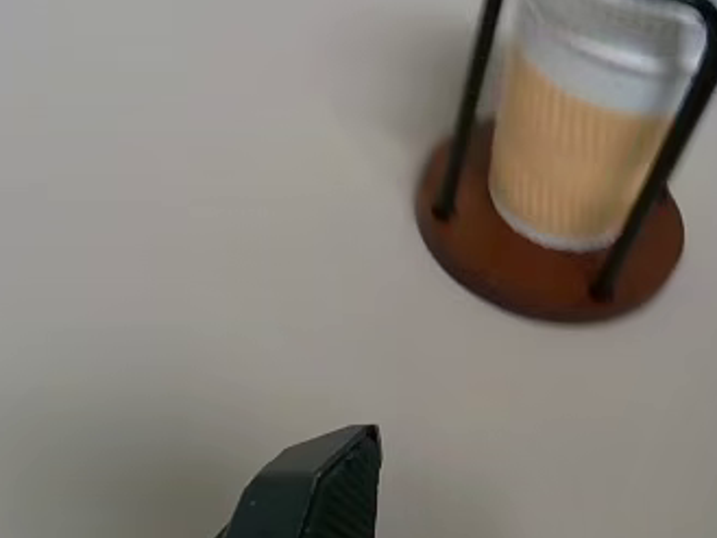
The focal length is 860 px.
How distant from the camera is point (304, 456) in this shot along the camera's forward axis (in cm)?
8.8

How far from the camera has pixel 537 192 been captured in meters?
0.285

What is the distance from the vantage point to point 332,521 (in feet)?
0.263

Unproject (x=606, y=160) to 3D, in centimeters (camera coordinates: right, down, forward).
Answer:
(7.8, -3.4, 26.7)

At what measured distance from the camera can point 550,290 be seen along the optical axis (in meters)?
0.285

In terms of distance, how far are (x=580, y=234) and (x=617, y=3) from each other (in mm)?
85

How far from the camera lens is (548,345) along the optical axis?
279 millimetres

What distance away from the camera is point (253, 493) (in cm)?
8.0

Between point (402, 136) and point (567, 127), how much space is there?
0.084m

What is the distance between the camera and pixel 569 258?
0.966 ft

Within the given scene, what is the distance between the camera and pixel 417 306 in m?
0.284

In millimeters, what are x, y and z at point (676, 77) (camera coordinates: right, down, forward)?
(92, -56, 245)
